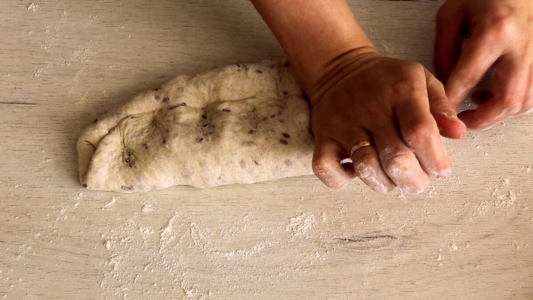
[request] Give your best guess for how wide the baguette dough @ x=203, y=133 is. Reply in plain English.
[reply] The real-world width of the baguette dough @ x=203, y=133 is close to 10.2 centimeters.
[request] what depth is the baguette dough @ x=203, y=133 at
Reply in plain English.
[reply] The baguette dough @ x=203, y=133 has a depth from the camera of 56.1 centimeters.
